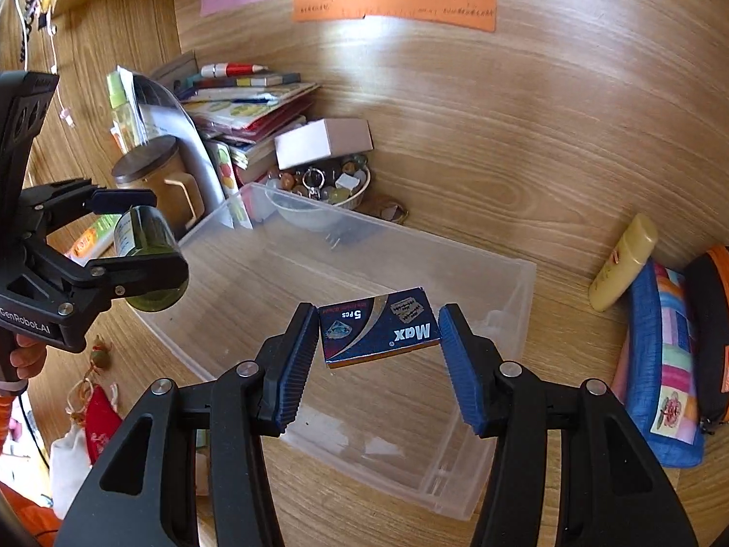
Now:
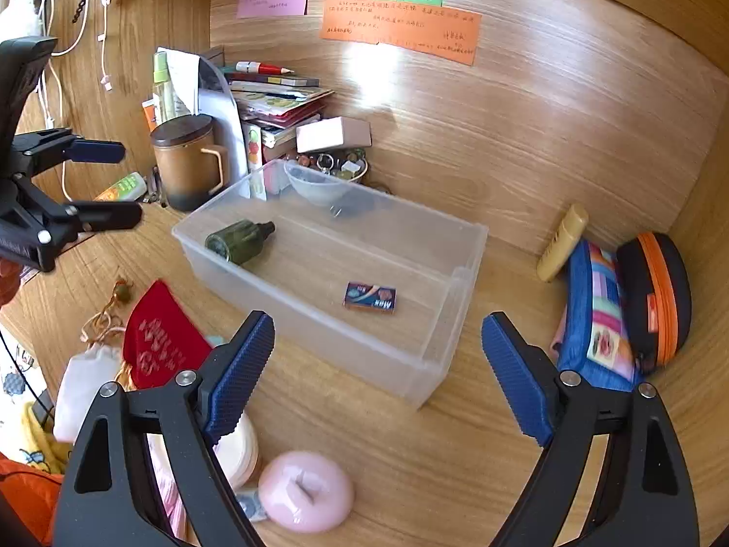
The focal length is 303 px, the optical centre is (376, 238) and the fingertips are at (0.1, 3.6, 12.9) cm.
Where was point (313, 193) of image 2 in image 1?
[302, 220]
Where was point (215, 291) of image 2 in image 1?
[190, 361]
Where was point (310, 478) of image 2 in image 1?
out of view
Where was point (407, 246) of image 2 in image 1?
[425, 287]
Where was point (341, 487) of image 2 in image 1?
out of view
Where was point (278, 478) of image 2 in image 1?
out of view
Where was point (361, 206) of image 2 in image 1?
[364, 233]
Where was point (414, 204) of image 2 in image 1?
[431, 235]
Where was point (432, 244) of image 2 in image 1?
[457, 281]
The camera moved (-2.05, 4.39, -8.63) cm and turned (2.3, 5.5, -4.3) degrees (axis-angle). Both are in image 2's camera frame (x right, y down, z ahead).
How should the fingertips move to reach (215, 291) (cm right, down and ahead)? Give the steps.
Same point in image 1: (190, 361)
Lens distortion: too large to triangulate
Depth by eye ≈ 27.3 cm
Right of the camera ≈ -16.3 cm
Down from the camera ≈ 5.4 cm
Offset = (right, down, depth) - fingertips = (-16.3, 5.4, 27.3) - (0.1, 3.6, 12.9) = (-16.4, 1.8, 14.4) cm
Would closing now pinch that exact spot? no
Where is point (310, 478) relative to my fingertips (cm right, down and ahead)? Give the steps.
Same point in image 1: out of view, so can't triangulate
Depth by eye ≈ 13.6 cm
Right of the camera ≈ -3.9 cm
Down from the camera ≈ 14.4 cm
Offset = (right, down, depth) - fingertips = (-3.9, 14.4, 13.6) - (0.1, 3.6, 12.9) = (-4.0, 10.8, 0.7) cm
Would closing now pinch that exact spot? no
